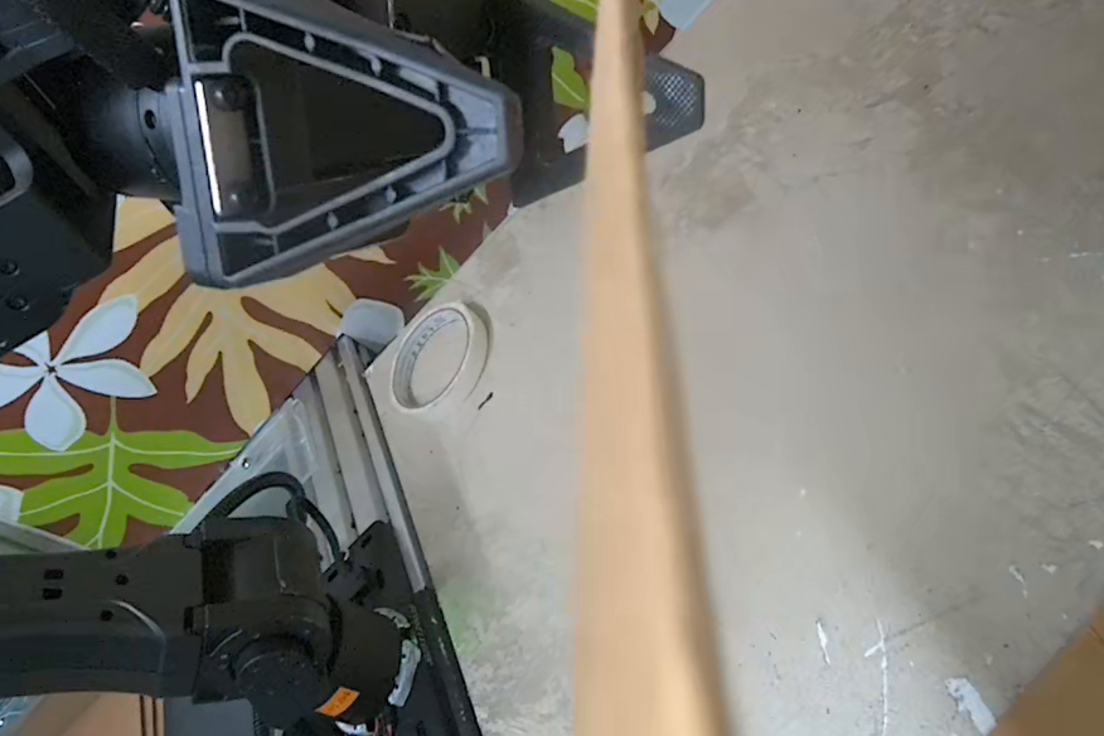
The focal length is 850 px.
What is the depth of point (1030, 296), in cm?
41.8
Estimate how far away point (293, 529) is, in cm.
48.8
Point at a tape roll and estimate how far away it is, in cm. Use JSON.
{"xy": [442, 350], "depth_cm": 67.9}
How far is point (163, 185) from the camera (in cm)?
24.8
